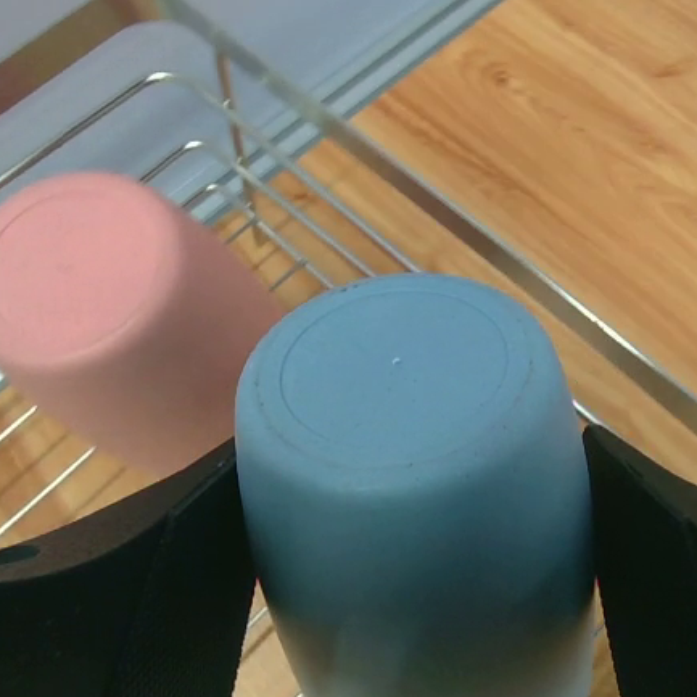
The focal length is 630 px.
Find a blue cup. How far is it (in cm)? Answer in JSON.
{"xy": [414, 474], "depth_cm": 8.7}
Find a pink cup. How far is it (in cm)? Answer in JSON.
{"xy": [103, 298], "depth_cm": 13.8}
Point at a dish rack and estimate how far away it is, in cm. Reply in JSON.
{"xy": [2, 475], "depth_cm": 25.9}
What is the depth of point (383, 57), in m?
0.365
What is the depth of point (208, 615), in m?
0.105
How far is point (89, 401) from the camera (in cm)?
14.4
